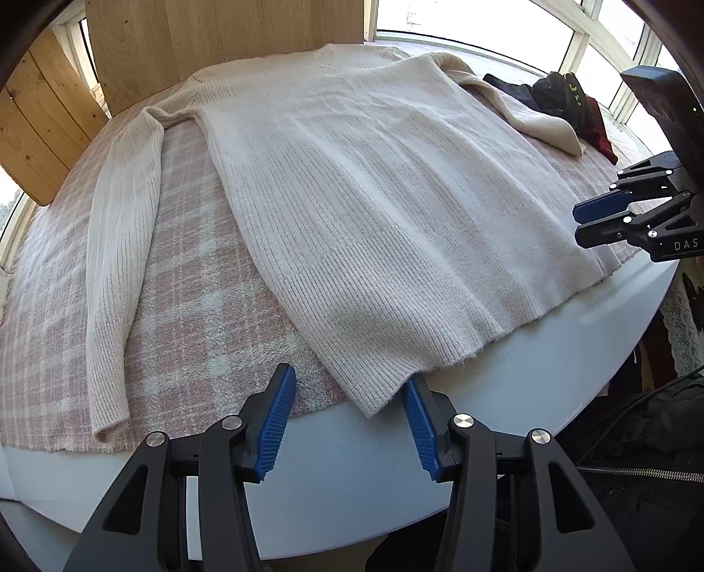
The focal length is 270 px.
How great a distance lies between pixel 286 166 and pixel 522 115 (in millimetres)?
317

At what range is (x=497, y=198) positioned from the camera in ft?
0.558

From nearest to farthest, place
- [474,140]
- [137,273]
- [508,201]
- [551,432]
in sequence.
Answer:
[551,432]
[137,273]
[508,201]
[474,140]

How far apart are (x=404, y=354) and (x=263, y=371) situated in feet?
0.217

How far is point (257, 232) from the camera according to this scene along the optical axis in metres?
0.147

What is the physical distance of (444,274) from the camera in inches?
5.40

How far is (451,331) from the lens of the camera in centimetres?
11.9

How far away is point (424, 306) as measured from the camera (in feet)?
0.404

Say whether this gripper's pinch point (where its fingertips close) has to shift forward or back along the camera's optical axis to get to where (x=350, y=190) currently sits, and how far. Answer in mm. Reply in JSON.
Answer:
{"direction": "forward", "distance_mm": 25}

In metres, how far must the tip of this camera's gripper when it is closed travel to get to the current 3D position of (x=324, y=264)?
0.053

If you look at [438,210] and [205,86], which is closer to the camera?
[438,210]

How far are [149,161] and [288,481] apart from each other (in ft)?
0.891

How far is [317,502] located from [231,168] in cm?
21.2

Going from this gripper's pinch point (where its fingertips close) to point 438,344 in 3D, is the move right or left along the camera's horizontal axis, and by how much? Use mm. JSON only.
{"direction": "right", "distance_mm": 40}

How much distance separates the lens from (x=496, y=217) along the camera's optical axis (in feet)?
0.538

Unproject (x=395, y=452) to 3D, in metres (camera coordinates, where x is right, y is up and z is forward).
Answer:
(0.022, -0.071, 0.108)

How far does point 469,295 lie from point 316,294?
80 mm

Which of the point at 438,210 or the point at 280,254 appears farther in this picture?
the point at 438,210

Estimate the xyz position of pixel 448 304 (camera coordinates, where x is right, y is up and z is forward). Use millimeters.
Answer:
(49, -3, 127)

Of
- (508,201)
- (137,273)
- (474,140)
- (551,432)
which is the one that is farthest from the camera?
(474,140)

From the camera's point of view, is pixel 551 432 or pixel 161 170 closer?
pixel 551 432

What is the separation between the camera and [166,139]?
0.209 m

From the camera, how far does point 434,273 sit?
13.5 cm

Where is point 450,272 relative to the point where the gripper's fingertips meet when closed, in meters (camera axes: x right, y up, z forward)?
(0.056, 0.048, 0.009)

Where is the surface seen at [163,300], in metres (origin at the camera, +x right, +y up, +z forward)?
(-0.110, -0.002, 0.134)

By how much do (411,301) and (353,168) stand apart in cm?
10.3

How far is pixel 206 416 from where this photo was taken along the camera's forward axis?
0.110 m
